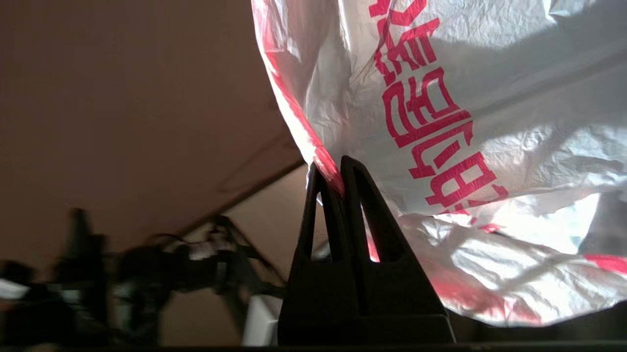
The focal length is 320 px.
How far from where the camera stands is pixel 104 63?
1.755 feet

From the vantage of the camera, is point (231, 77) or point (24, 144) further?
point (231, 77)

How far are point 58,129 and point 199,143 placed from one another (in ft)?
0.788

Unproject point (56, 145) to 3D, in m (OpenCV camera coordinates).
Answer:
(-0.439, -0.056, 0.537)

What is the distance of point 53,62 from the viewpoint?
498 mm

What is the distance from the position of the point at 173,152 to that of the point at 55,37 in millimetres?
261

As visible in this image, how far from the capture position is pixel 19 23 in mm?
464

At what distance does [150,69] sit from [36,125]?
0.663 feet

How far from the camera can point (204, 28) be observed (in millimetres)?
600

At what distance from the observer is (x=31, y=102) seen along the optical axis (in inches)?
19.60

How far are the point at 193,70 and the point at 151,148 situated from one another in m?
0.178

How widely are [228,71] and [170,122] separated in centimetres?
15.7

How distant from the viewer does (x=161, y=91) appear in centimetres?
59.8

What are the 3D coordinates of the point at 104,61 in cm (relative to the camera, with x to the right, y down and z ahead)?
(-35.5, -20.0, 53.5)

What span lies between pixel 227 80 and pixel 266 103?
0.099 metres

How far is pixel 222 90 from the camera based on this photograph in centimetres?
66.1

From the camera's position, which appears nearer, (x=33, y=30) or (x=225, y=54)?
(x=33, y=30)

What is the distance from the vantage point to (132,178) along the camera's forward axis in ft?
2.017

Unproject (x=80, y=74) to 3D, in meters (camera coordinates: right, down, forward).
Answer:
(-0.388, -0.174, 0.523)

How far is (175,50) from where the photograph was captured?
1.922ft
